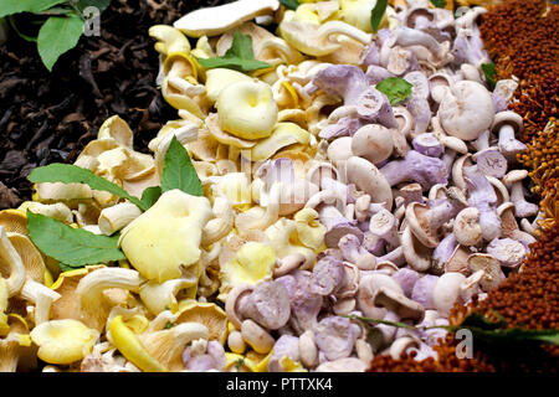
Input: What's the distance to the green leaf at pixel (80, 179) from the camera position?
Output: roughly 73.5 cm
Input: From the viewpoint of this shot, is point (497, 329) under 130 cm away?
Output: yes
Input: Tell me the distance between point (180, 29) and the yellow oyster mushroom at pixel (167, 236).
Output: roughly 30.4 cm
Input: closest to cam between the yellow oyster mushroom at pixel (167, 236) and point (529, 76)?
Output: the yellow oyster mushroom at pixel (167, 236)
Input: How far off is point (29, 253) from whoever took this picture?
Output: roughly 71.3 cm
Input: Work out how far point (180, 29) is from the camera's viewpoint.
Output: roughly 92.0 cm
